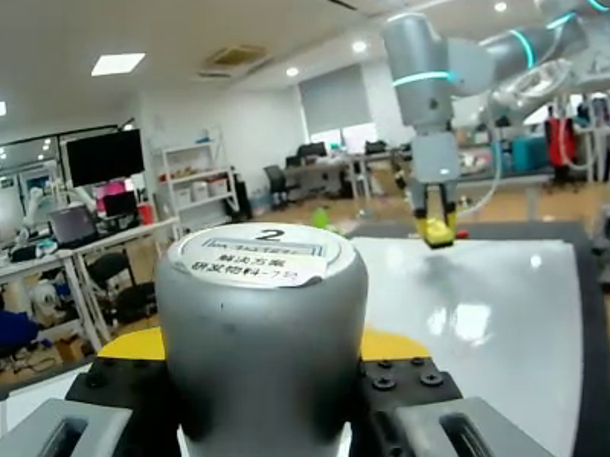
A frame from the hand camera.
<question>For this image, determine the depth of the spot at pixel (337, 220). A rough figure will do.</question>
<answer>444 cm.</answer>
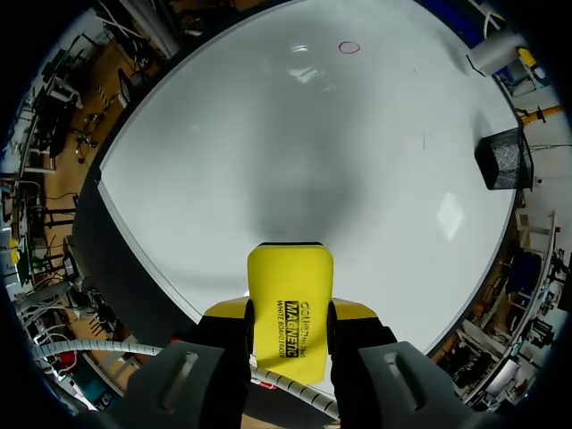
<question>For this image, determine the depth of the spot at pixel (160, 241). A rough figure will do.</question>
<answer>18 cm.</answer>
